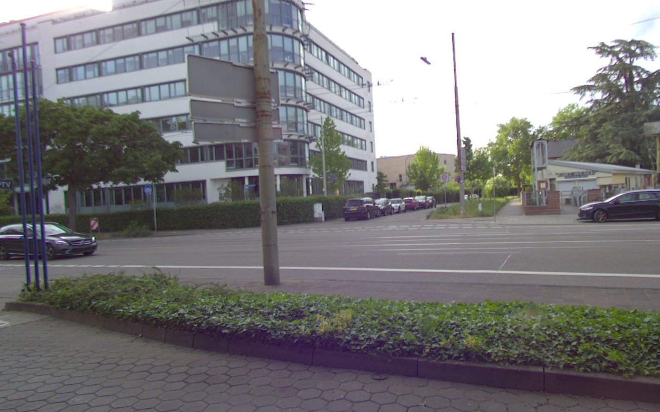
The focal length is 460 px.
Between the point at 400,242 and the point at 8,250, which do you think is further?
the point at 8,250

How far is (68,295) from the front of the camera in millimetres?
7266

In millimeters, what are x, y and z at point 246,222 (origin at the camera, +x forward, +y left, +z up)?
(32732, 5757, -1105)

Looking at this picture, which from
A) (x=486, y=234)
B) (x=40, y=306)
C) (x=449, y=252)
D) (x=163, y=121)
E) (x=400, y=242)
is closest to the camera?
(x=40, y=306)

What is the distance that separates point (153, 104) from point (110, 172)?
584 inches

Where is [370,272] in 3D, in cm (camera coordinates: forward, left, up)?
(1114, -98, -156)

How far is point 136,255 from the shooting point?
19.3 m

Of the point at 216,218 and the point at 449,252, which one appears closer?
the point at 449,252

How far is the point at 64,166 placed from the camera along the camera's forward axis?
3127 centimetres

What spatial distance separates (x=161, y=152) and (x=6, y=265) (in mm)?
15771

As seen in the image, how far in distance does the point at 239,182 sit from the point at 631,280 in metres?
37.6

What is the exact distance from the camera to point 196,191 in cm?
4168

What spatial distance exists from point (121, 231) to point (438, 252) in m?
30.4

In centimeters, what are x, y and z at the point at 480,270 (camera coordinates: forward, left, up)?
(1027, -342, -143)

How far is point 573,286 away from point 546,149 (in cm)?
2217

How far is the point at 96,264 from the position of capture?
1696 cm

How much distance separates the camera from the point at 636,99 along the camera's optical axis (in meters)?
68.7

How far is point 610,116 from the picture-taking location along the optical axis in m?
70.5

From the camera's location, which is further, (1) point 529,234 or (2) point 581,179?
(2) point 581,179

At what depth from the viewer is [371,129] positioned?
7349cm

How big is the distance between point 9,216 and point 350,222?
3621cm

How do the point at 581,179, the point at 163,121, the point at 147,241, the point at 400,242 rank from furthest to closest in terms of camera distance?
the point at 163,121 > the point at 581,179 > the point at 147,241 > the point at 400,242

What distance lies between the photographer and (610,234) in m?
15.5
